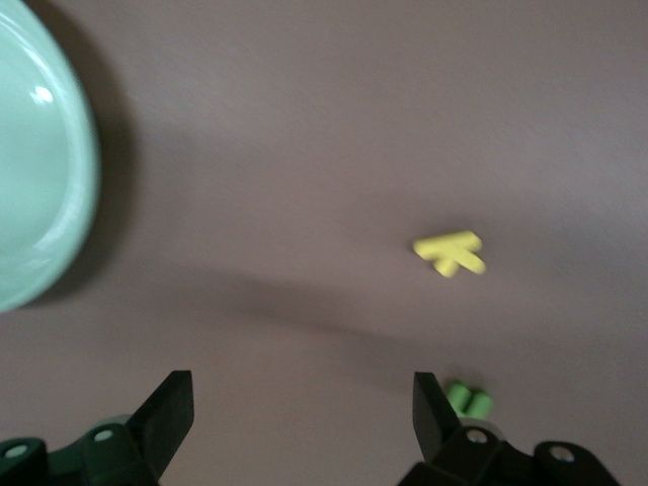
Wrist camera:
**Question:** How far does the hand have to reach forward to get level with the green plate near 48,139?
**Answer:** 72 mm

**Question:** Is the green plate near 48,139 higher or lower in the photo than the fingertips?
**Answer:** higher

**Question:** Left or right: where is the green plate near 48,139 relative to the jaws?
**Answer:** left

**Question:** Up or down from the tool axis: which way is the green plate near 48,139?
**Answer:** up

